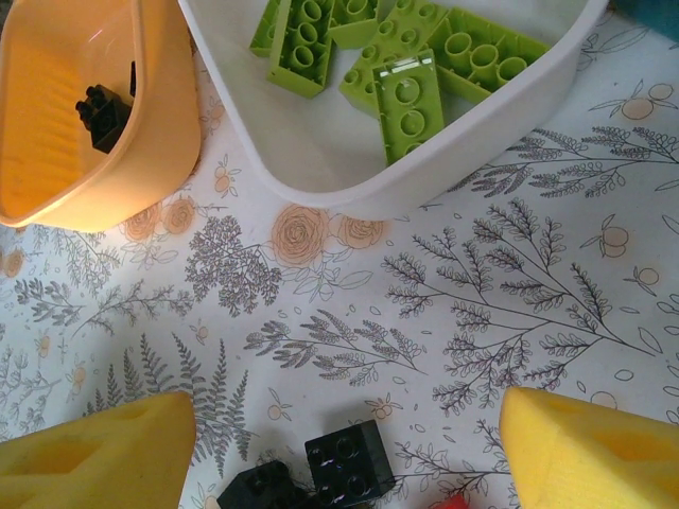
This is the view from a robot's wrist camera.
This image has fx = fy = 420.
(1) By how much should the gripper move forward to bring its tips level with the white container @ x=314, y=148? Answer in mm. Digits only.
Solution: 187
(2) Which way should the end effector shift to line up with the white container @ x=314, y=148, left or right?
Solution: left
